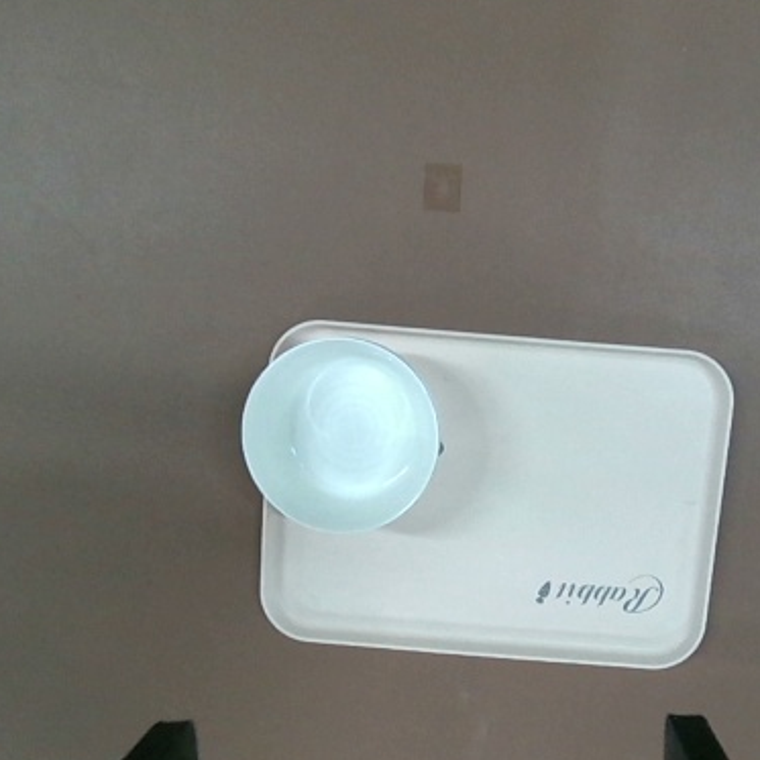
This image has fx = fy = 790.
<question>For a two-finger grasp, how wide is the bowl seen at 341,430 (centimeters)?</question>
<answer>12.1 centimeters</answer>
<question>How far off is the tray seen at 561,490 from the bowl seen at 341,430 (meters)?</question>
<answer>0.153 meters</answer>
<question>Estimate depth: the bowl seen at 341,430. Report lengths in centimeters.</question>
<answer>51.9 centimeters</answer>
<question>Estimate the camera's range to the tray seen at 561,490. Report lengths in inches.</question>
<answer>21.3 inches</answer>
